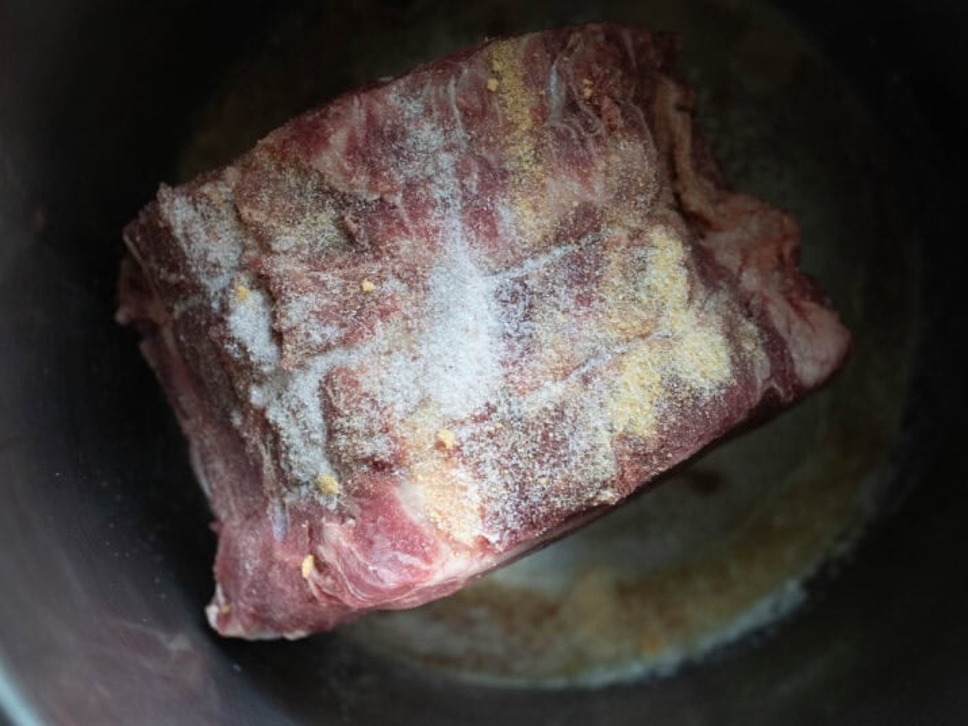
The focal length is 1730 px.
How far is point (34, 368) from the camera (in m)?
0.41
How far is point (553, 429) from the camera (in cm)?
40.2
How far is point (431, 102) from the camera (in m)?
0.41
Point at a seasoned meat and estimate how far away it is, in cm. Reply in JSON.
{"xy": [461, 323], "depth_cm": 40.3}
